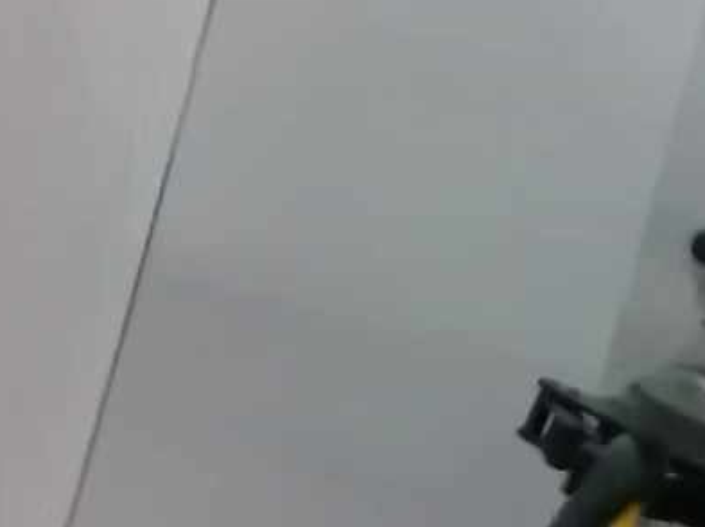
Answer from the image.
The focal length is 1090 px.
Estimate the distance that separates the surface at [131, 51] and the surface at [352, 454]. Answer in mm.
Answer:
360mm.
So how far away from us is the surface at [47, 217] in this picture? Answer in mm.
Answer:
717mm.
Estimate depth: the surface at [693, 45]. Answer in mm.
Answer:
879mm.
How far does the surface at [426, 88] sit from the surface at [47, 217]? Answer in mm.
Answer:
328mm.
Distance from camera to the surface at [426, 88]: does it exceed 400mm? Reply YES or NO.
Answer:
YES.
If you stretched a string from the surface at [693, 45] straight to the surface at [508, 67], how long would it be? Answer in mm.
Answer:
150mm.
